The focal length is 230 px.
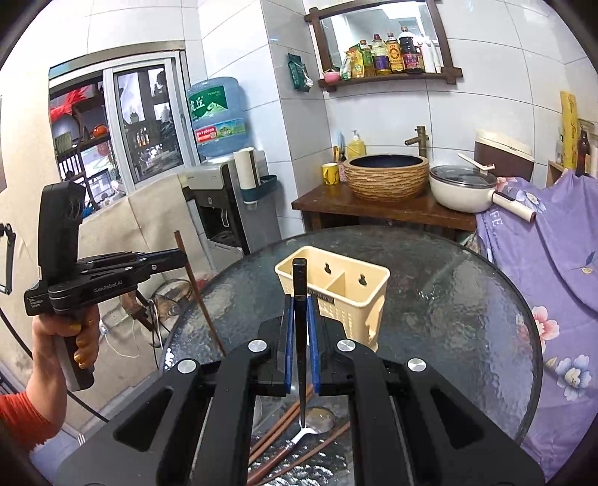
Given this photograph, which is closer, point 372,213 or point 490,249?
point 490,249

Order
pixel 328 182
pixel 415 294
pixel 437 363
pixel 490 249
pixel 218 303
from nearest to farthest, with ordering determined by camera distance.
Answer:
pixel 437 363, pixel 415 294, pixel 218 303, pixel 490 249, pixel 328 182

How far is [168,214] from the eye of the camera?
3.482 feet

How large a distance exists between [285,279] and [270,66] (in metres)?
0.99

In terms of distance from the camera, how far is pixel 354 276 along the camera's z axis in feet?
1.03

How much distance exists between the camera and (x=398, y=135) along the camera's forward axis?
3.423 ft

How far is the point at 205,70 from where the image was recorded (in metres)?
1.02

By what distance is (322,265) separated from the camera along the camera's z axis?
349 mm

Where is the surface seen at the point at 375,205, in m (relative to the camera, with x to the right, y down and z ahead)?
(0.301, -0.138, 0.860)

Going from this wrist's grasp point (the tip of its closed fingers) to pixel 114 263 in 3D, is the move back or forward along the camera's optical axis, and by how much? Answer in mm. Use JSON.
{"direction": "forward", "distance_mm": 54}

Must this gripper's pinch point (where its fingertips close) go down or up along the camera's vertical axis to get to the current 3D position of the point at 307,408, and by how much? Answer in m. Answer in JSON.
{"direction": "down", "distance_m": 0.203}

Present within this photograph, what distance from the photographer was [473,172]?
0.66 metres

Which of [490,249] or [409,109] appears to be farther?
[409,109]

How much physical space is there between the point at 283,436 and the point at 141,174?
1228 mm

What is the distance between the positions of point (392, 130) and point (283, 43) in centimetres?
72.7

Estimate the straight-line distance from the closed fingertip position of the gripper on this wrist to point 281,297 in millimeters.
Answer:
386

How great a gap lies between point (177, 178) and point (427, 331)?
1240 millimetres

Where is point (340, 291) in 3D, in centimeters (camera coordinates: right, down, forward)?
(6.0, 7.3, 32.7)

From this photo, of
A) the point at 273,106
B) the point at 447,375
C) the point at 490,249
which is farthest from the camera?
the point at 273,106

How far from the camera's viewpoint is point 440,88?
0.78 meters

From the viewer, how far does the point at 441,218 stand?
2.282 ft

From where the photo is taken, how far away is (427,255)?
529mm

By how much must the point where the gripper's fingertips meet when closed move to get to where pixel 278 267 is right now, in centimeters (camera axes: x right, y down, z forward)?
(-3.0, 0.1, 19.3)

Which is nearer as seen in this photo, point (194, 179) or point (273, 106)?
point (273, 106)

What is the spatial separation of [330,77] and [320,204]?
704 millimetres

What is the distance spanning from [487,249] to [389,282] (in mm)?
439

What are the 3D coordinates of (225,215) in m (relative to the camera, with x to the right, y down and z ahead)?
(-0.355, -0.121, 1.079)
